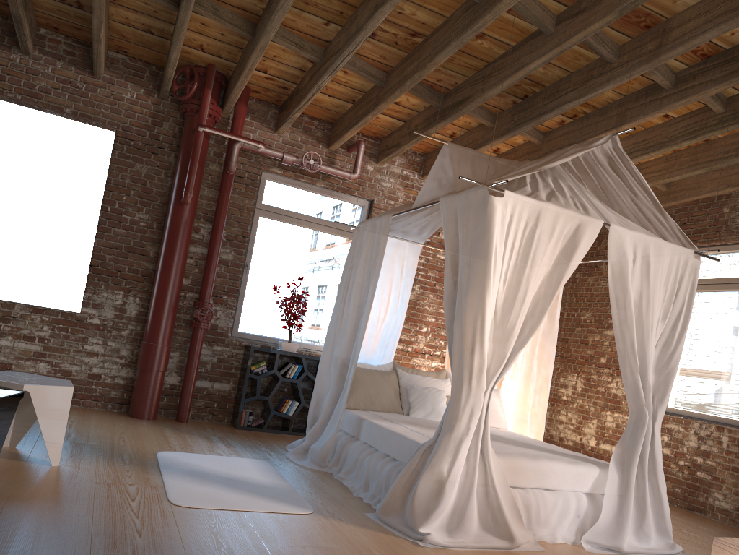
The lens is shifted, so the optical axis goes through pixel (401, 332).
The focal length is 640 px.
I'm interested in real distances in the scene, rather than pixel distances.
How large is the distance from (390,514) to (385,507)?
0.18 ft

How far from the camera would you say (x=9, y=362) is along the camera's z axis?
5.79 meters

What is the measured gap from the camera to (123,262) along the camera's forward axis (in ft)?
20.2

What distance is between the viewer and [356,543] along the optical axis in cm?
336

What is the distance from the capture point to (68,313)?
19.6 feet

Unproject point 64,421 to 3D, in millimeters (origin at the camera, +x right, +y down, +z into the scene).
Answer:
(-2040, 540, 3863)

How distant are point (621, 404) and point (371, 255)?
369cm

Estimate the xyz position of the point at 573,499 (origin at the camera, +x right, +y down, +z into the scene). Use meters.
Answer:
(1.16, 1.12, 4.26)

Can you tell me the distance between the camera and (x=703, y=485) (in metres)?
6.15

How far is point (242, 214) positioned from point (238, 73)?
1.45 m

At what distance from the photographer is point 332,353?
563 cm

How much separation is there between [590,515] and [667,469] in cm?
270

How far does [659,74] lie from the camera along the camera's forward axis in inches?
188

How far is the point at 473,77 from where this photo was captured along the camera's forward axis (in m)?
5.41

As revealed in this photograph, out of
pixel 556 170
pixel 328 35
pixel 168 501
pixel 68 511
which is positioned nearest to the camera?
pixel 68 511

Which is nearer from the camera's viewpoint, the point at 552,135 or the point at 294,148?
the point at 552,135

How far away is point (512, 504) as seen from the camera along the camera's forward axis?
3.90m

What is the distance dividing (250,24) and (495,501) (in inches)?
163

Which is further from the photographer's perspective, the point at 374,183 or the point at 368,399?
the point at 374,183

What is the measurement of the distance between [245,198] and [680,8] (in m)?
4.29

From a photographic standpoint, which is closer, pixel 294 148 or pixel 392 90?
pixel 392 90

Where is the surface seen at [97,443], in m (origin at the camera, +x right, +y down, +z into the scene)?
(-2.22, 0.81, 4.67)

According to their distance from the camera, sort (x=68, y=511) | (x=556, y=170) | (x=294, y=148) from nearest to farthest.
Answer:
(x=68, y=511) → (x=556, y=170) → (x=294, y=148)
